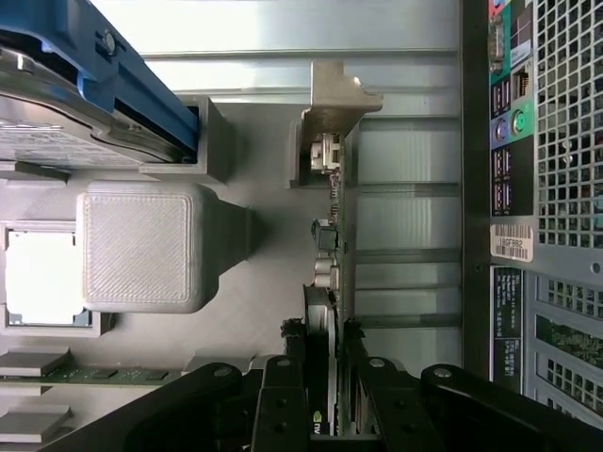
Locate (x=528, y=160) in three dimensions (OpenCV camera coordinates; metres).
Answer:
(0.107, -0.033, 0.172)

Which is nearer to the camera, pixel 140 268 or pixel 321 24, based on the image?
pixel 140 268

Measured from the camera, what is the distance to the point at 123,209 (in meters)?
0.080

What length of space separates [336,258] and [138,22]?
190mm

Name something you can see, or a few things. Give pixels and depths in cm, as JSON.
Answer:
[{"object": "gpu", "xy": [330, 235], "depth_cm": 15.2}, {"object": "grey printed block", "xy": [142, 249], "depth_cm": 8.0}]

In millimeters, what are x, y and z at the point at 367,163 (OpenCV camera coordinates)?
(40, -40, 222)

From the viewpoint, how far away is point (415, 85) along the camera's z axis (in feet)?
0.717

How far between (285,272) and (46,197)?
5.93 inches

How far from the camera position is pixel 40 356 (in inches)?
8.57

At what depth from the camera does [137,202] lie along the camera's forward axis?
0.261 feet

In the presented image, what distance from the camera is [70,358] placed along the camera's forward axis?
22.4 centimetres

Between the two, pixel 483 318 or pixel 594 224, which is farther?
pixel 483 318

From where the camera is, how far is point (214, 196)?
0.300 feet

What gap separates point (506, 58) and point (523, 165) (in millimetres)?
57

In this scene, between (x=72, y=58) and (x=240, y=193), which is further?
(x=240, y=193)

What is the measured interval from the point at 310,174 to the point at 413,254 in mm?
78

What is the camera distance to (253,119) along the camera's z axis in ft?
0.725

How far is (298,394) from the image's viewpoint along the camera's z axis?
8.9 cm
